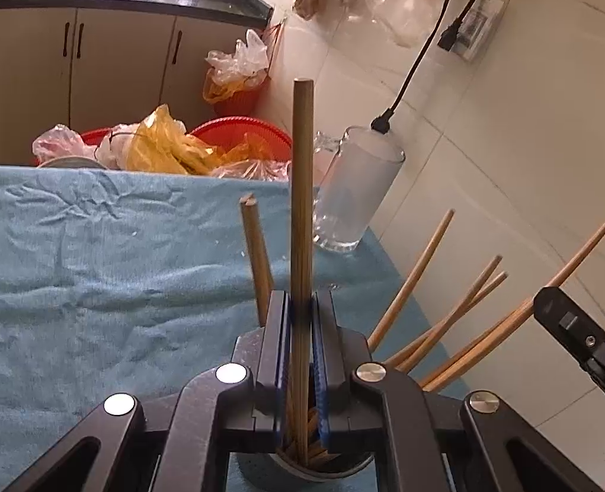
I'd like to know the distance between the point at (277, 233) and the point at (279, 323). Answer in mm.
It comes to 369 mm.
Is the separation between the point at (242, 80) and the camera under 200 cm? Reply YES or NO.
YES
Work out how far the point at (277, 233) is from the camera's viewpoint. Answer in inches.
18 in, roughly.
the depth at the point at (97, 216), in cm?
About 38 cm.
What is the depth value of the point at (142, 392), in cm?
It's about 27 cm away.
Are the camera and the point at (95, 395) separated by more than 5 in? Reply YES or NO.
YES
